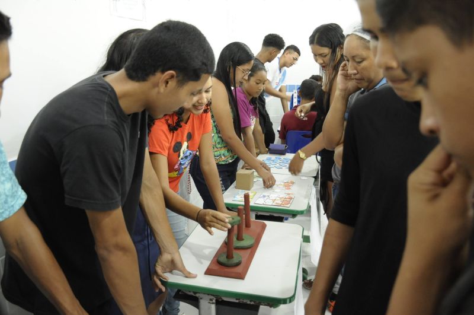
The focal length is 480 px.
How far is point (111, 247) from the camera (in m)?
1.40
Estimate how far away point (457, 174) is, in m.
0.93
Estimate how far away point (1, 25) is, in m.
1.21
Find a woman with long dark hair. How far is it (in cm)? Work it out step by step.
Position in the image: (329, 71)
Opposite edges: (326, 212), (329, 23)
Size in the image = √((329 - 326)² + (212 - 23)²) = 189 px
Physical size ≈ 108.4 cm
Depth = focal length × physical size / size in the image = 480 × 108.4 / 189 = 275.3 cm
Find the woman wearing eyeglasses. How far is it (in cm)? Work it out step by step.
Position in the image: (229, 123)
Opposite edges: (215, 209), (235, 41)
Size in the image = √((235 - 215)² + (209 - 41)²) = 169 px
Physical size ≈ 91.8 cm
Depth = focal length × physical size / size in the image = 480 × 91.8 / 169 = 260.7 cm
